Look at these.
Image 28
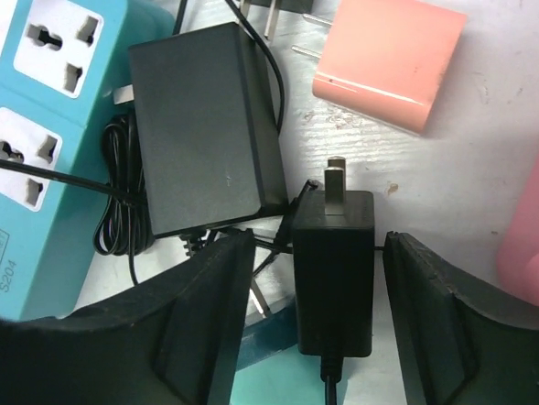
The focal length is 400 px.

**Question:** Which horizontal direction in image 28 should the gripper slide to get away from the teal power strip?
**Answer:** Right.

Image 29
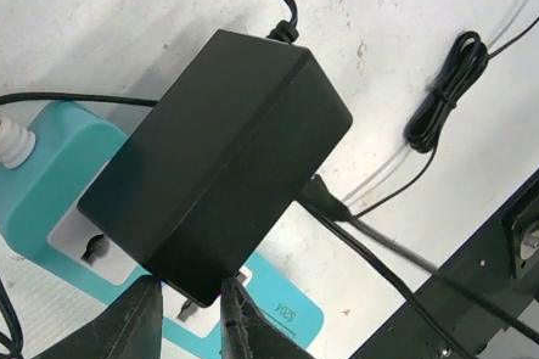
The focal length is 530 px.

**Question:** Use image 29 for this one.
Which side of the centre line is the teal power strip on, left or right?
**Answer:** Left.

